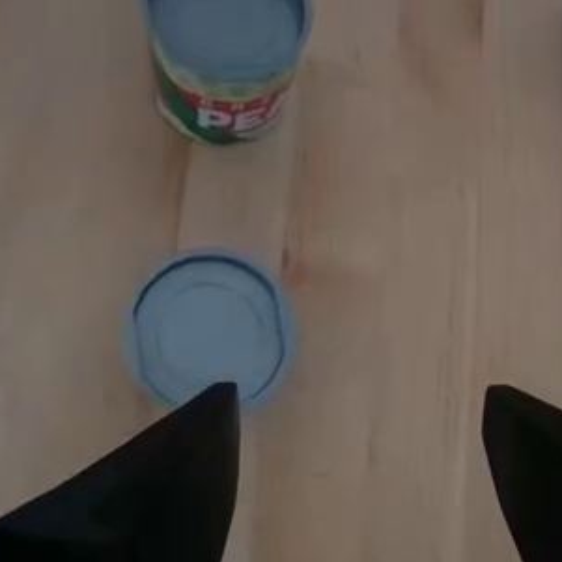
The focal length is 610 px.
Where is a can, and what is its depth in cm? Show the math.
Position in the image: (226, 14)
Opposite edges: (154, 56), (299, 56)
Apparent span = 299 - 154 = 145 px
True span ≈ 5.4 cm
Depth = focal length · true span / apparent span = 610 · 5.4 / 145 = 22.7 cm
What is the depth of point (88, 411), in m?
0.244
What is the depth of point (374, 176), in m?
0.288
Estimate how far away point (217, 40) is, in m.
0.229
